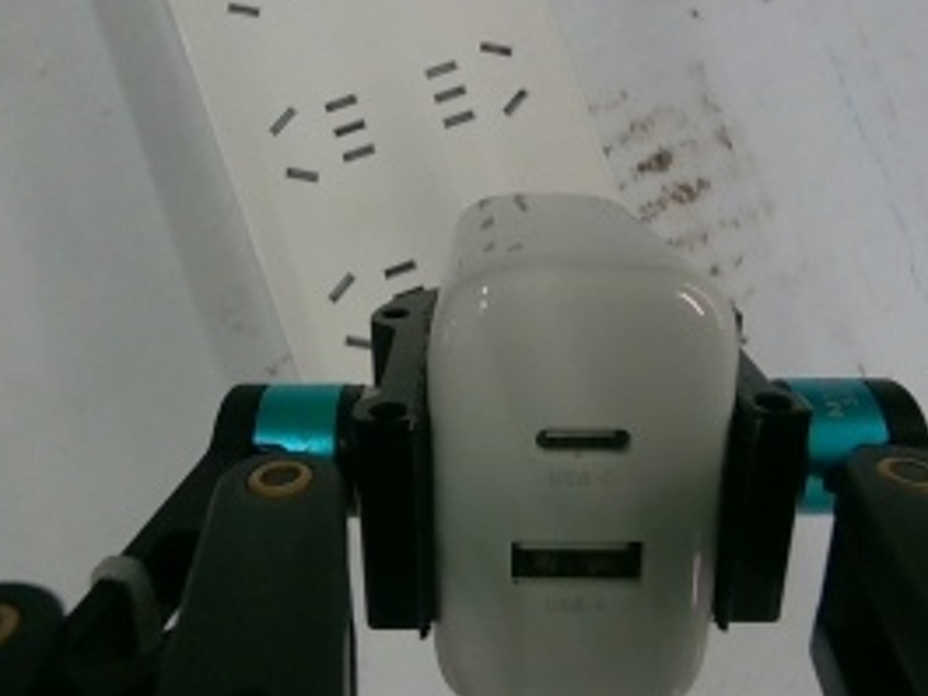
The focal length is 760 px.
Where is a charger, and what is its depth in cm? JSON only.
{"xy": [586, 494], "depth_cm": 7.7}
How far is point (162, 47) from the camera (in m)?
0.207
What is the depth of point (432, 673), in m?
0.203
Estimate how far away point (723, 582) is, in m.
0.083
